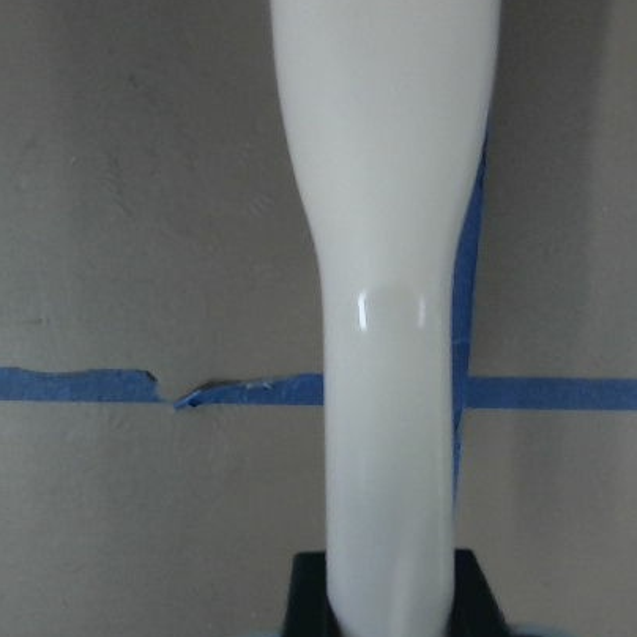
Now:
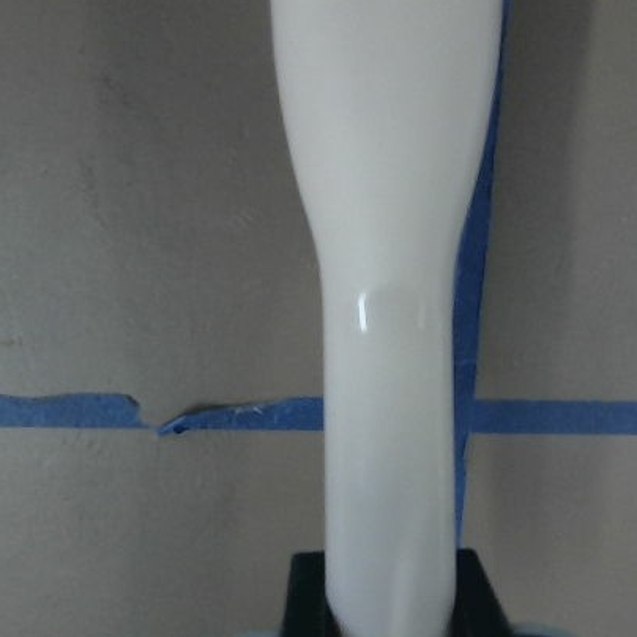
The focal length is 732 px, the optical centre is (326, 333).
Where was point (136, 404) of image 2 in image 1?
[154, 379]
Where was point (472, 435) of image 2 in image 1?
[466, 410]
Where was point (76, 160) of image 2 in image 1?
[103, 151]
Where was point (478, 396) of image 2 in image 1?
[472, 373]
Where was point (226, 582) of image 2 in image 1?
[236, 550]
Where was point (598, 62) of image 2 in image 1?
[580, 64]
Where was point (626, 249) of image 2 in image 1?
[608, 236]
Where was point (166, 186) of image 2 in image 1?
[185, 176]
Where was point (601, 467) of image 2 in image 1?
[586, 441]
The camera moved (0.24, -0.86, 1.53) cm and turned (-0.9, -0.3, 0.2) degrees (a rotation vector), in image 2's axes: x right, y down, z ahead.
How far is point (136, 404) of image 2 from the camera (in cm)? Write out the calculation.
In image 1: (154, 379)
Lens distortion: small
With the camera's turn undone = (154, 379) rotated by (0.9, 0.3, -0.2) degrees = (158, 368)
Disparity in y = 368 - 404 = -36 px
Pixels from centre = 368 - 333 = 35 px
Depth = (focal length × move down - pixels from centre × move ahead) / disparity = (732 × (-0.86) - 35 × 1.53) / (-36) = (-629.52 - 53.55) / (-36) = -683.07 / (-36) = 19.0 cm
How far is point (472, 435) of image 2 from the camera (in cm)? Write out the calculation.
In image 1: (466, 410)
Lens distortion: small
With the camera's turn undone = (466, 410) rotated by (0.9, 0.3, -0.2) degrees = (470, 398)
Disparity in y = 398 - 435 = -37 px
Pixels from centre = 398 - 333 = 65 px
Depth = (focal length × move down - pixels from centre × move ahead) / disparity = (732 × (-0.86) - 65 × 1.53) / (-37) = (-629.52 - 99.45) / (-37) = -728.97 / (-37) = 19.7 cm
